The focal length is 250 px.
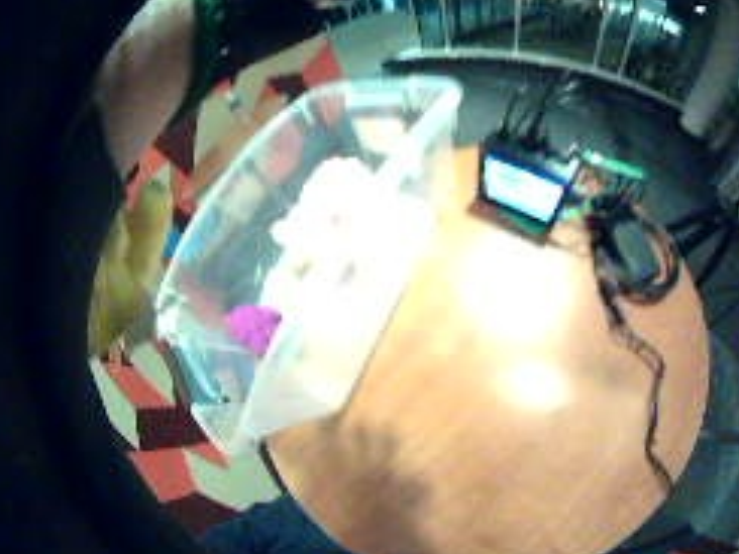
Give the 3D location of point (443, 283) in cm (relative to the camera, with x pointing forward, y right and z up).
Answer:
(34.0, 10.4, -0.9)

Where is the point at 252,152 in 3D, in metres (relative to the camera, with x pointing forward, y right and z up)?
(0.367, -0.212, 0.201)

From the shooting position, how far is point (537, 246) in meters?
0.287

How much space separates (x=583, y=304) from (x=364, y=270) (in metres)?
0.274

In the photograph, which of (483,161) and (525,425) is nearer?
(525,425)

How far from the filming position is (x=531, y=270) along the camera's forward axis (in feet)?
0.923

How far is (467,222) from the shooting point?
0.355m

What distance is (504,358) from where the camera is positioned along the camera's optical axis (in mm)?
263

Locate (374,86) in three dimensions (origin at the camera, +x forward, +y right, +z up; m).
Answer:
(0.301, -0.011, 0.283)

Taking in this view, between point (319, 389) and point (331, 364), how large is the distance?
35mm

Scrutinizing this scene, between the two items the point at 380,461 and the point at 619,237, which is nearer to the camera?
the point at 619,237

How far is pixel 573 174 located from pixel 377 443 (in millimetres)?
429

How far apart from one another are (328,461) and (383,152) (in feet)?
1.762

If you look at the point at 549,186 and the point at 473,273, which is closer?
the point at 549,186

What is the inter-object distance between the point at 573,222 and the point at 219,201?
55.9 centimetres

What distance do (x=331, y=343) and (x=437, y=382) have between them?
0.486 feet

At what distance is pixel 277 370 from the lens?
183 mm

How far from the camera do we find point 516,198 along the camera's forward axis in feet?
0.934

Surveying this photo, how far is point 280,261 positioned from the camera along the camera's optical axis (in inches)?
19.57

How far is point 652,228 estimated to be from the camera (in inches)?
7.04

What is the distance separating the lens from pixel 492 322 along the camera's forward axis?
0.939 feet
